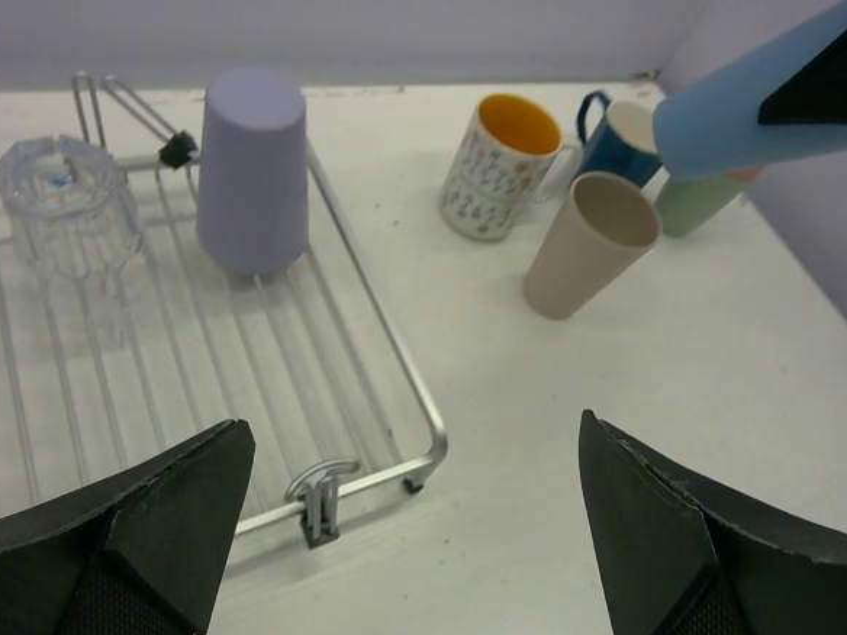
Operator check: the beige cup near (593, 244) left or right of TCP? Reply in plain English.
For the beige cup near (593, 244), it's right.

If the end effector travels 0.5 metres straight along where it's pointed, does it stop short of the beige cup near (593, 244)? (yes/no)
no

Looking at the gripper, is the lilac cup near (253, 167) off to its left or its right? Reply in plain English.
Left, no doubt.

